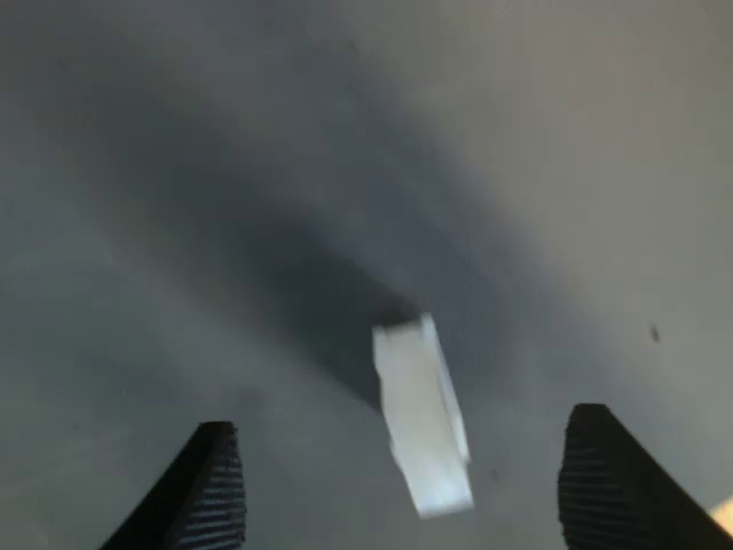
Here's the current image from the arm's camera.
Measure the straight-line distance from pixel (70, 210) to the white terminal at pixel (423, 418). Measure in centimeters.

They're about 7.1 centimeters apart.

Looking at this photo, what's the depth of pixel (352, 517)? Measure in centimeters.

The camera is 15.3 centimeters from pixel (352, 517).

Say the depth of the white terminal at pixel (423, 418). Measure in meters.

Estimated at 0.116 meters.

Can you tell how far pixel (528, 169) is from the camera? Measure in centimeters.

It's 12.1 centimeters away.

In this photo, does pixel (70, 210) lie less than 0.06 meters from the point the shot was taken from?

No.

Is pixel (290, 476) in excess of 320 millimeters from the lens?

No.

